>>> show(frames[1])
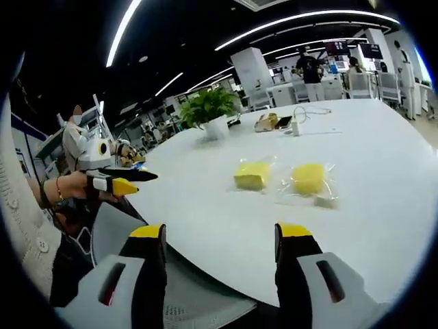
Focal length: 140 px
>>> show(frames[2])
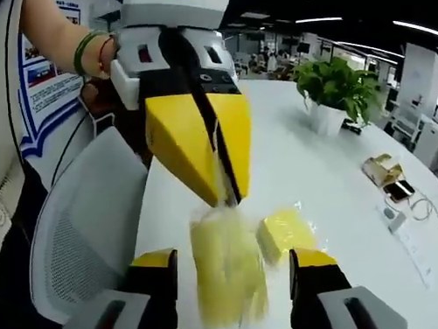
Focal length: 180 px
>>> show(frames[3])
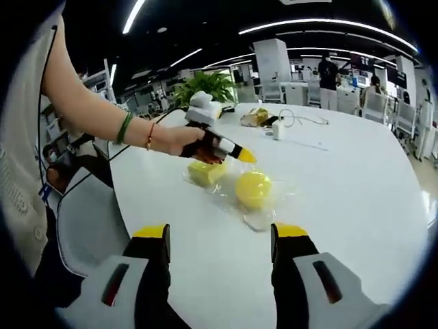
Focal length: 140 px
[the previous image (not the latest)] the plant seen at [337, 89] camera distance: 502 mm
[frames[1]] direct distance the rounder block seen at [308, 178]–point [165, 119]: 6176 mm
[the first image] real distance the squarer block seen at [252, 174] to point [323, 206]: 193 mm
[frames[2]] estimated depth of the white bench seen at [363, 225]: 305 mm
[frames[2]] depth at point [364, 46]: 3327 mm
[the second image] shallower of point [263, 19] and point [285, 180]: point [285, 180]
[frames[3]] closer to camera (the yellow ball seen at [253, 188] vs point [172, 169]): the yellow ball seen at [253, 188]
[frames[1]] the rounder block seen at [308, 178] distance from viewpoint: 269 mm
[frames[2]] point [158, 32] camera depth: 101 mm
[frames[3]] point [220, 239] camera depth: 241 mm
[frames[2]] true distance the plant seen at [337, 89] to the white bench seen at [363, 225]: 456 mm
